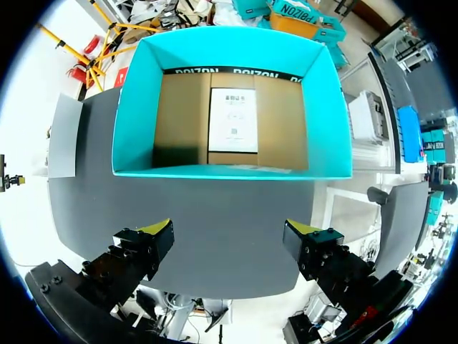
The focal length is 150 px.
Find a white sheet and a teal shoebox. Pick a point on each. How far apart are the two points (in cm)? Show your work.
White sheet: at (232, 119), depth ≈ 34.8 cm
Teal shoebox: at (229, 50), depth ≈ 25.9 cm
Offset in the image plane ≈ 14.4 cm
Depth offset = 34.8 - 25.9 = 8.9 cm
Total distance = sqrt(offset in the image plane^2 + depth offset^2) = sqrt(14.4^2 + 8.9^2) = 16.9 cm
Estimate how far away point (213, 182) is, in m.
0.35
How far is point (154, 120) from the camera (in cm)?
33.4
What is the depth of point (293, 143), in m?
0.35
